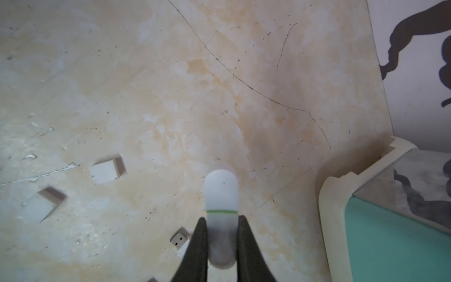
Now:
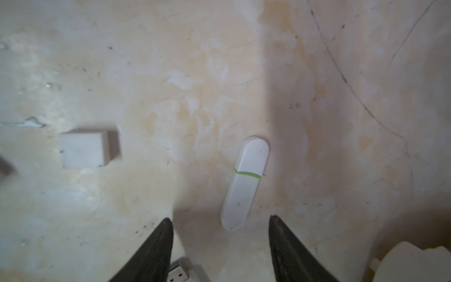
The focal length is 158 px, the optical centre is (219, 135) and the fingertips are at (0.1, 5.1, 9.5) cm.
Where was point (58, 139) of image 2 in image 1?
[89, 169]
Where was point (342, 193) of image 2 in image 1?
[277, 157]
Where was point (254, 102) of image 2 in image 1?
[198, 117]
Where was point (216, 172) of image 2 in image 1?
[187, 165]
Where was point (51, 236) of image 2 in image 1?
[93, 233]
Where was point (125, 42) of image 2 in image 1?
[115, 107]
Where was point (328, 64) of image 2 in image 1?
[237, 83]
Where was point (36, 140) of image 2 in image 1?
[76, 174]
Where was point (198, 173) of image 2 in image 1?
[176, 169]
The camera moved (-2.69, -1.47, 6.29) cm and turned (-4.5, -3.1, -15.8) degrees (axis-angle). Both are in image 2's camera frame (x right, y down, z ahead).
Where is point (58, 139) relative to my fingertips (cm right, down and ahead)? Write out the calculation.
Match in image 1: (89, 169)
Lens distortion: small
Corrected for the turn = (89, 169) rotated by (4.5, 3.1, 15.8) degrees = (101, 122)
Disparity in x = 101 - 58 = 43 px
Pixels from centre = 101 - 219 = -118 px
Depth = (focal length × move right - pixels from centre × move ahead) / disparity = (158 × (-2.69) - (-118) × 6.29) / 43 = (-425.02 - (-742.22)) / 43 = 317.2 / 43 = 7.4 cm
Right of the camera = (x - centre x) × depth / focal length = (58 - 219) × 7.4 / 158 = -7.5 cm
Down from the camera = (y - centre y) × depth / focal length = (139 - 135) × 7.4 / 158 = 0.2 cm
From the fingertips = (right, down, depth) - fingertips = (-7.5, 0.2, 7.4) - (0.1, 5.1, 9.5) = (-7.6, -4.9, -2.1) cm
Between the fingers? no
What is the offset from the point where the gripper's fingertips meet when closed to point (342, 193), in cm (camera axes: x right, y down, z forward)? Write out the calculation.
Match in image 1: (277, 157)
Lens distortion: small
Corrected for the turn = (277, 157) rotated by (4.5, 3.1, 15.8) degrees = (279, 161)
Disparity in x = 279 - 342 = -63 px
Pixels from centre = 279 - 219 = 60 px
Depth = (focal length × move right - pixels from centre × move ahead) / disparity = (158 × (-2.69) - 60 × 6.29) / (-63) = (-425.02 - 377.4) / (-63) = -802.42 / (-63) = 12.7 cm
Right of the camera ≈ 9.9 cm
Down from the camera ≈ 4.4 cm
From the fingertips = (right, down, depth) - fingertips = (9.9, 4.4, 12.7) - (0.1, 5.1, 9.5) = (9.8, -0.7, 3.2) cm
Between the fingers? no
